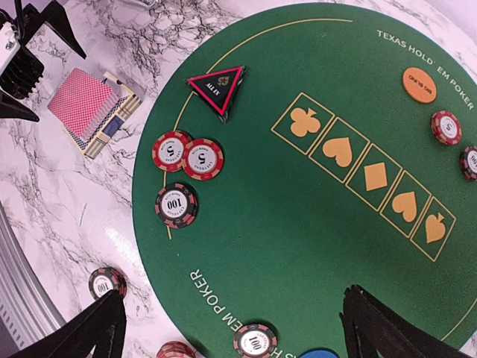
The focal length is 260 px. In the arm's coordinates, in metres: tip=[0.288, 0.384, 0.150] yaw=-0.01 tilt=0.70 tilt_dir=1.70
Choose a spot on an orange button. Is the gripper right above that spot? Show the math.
Orange button: pixel (419, 86)
Where the gripper would land: (252, 268)
Error right in the image ≈ 0.211 m
Error up in the image ≈ 0.187 m
Image right, in the arm's axes = (cos(yaw), sin(yaw)) = (cos(-0.01), sin(-0.01)) = (1.000, -0.010)
Image up, in the arm's axes = (-sin(yaw), cos(yaw)) = (0.010, 1.000)
Move = error right × image right + error up × image up = 0.211 × (1.000, -0.010) + 0.187 × (0.010, 1.000) = (0.213, 0.185) m
New position = tip + move = (0.288, 0.384) + (0.213, 0.185) = (0.501, 0.569) m
Length of the move = √(0.213² + 0.185²) = 0.282 m
Lined up (within 0.02 m)? 0.282 ≥ 0.02, so no
